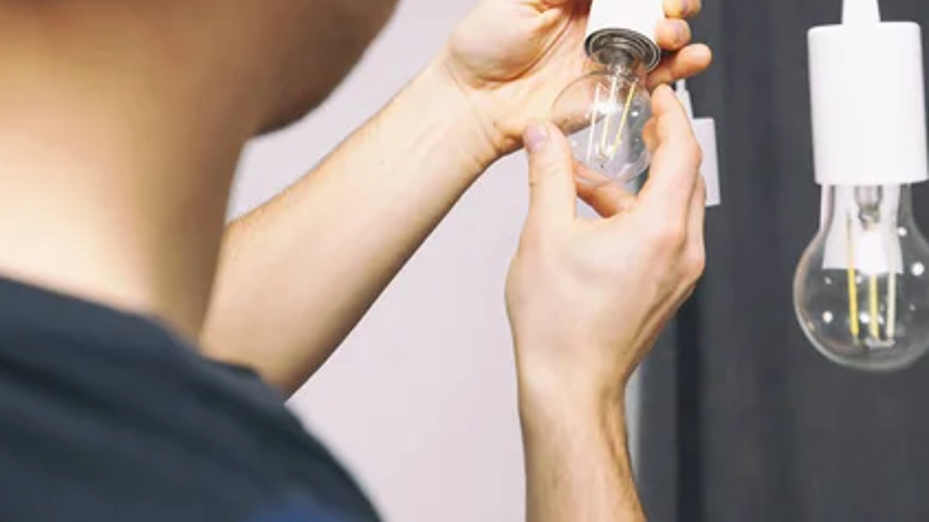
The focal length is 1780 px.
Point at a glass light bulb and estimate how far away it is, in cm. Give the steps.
Pixel: (870, 283)
Edge pixels: (861, 188), (879, 368)
Size in pixels = √((879 − 861)² + (368 − 188)²) = 181 px
Physical size ≈ 7.1 cm
Distance from the camera = focal length × physical size ÷ size in pixels = 1780 × 7.1 ÷ 181 = 69.8 cm
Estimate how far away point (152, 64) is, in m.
0.541
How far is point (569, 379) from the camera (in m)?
0.795
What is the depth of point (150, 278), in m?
0.541
